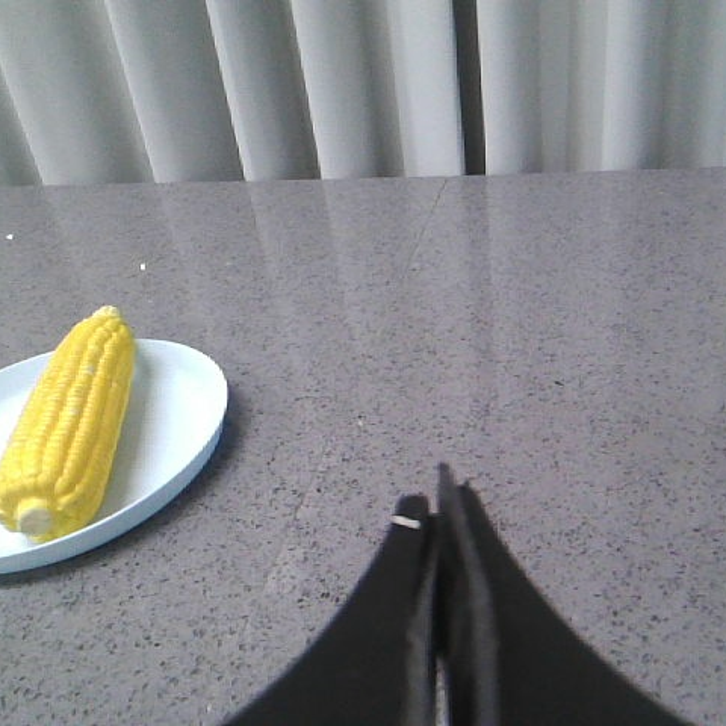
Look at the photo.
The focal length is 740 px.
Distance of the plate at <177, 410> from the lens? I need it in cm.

approx. 44.0 cm

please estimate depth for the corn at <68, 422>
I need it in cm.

approx. 37.2 cm

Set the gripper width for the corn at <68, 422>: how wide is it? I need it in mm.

approx. 49 mm

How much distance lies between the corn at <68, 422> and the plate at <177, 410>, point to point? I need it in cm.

approx. 7.4 cm

